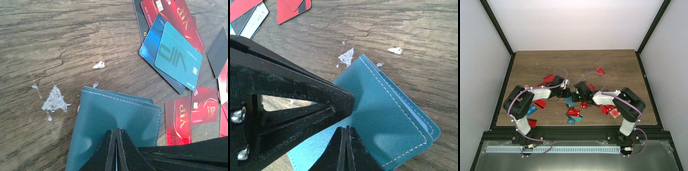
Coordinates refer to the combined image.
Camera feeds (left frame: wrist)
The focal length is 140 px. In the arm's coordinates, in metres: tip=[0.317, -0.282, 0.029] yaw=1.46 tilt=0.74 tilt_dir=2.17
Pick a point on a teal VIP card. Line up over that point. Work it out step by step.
Teal VIP card: pixel (177, 58)
Spot straight below the gripper: (112, 136)
Offset right in the picture ≈ 0.098 m
Offset up in the picture ≈ 0.068 m
Picture right, in the arm's axes = (cos(yaw), sin(yaw)) = (cos(1.46), sin(1.46)) = (0.111, 0.994)
Picture up, in the arm's axes = (-sin(yaw), cos(yaw)) = (-0.994, 0.111)
Move = offset right · picture right + offset up · picture up = 0.098 · (0.111, 0.994) + 0.068 · (-0.994, 0.111) = (-0.057, 0.105) m
Goal = tip + move = (0.317, -0.282) + (-0.057, 0.105) = (0.260, -0.177) m
Length of the move = √((-0.057)² + 0.105²) = 0.119 m
Lined up already (within 0.02 m)? 0.119 ≥ 0.02, so no
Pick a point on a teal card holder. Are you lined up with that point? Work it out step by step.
Teal card holder: pixel (107, 117)
Spot straight below the gripper: (112, 136)
Offset right in the picture ≈ -0.004 m
Offset up in the picture ≈ 0.013 m
Picture right, in the arm's axes = (cos(yaw), sin(yaw)) = (cos(1.46), sin(1.46)) = (0.111, 0.994)
Picture up, in the arm's axes = (-sin(yaw), cos(yaw)) = (-0.994, 0.111)
Move = offset right · picture right + offset up · picture up = -0.004 · (0.111, 0.994) + 0.013 · (-0.994, 0.111) = (-0.013, -0.003) m
Goal = tip + move = (0.317, -0.282) + (-0.013, -0.003) = (0.304, -0.285) m
Length of the move = √((-0.013)² + (-0.003)²) = 0.013 m
Lined up (within 0.02 m)? 0.013 < 0.02, so yes
